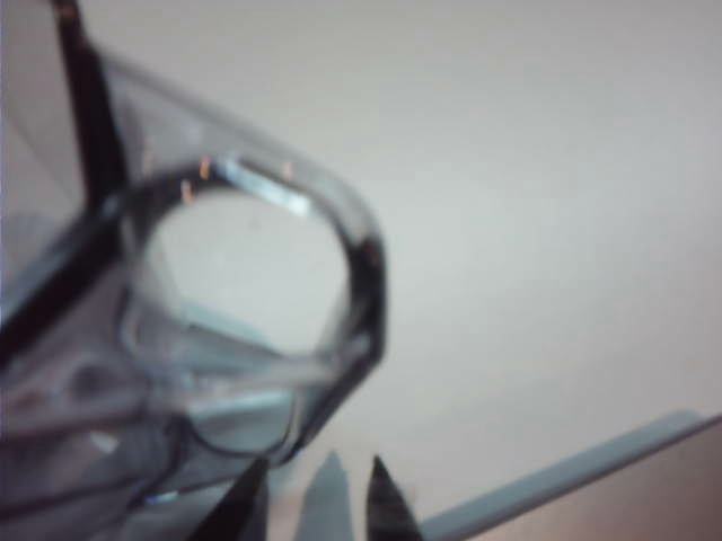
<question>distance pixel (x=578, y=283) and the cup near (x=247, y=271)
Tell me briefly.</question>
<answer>0.107 meters or so.</answer>
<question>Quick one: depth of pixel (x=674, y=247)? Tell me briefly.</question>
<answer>0.184 meters or so.</answer>
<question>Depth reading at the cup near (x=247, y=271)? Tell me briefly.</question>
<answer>Around 0.154 meters.</answer>
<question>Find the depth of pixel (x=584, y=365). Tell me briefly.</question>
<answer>Depth: 0.156 meters.</answer>
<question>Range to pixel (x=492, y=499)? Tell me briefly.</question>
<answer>Its depth is about 0.133 meters.</answer>
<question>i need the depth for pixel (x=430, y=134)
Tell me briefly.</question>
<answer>Roughly 0.192 meters from the viewpoint.</answer>
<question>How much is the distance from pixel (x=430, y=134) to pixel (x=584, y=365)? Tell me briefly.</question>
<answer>roughly 0.098 meters</answer>
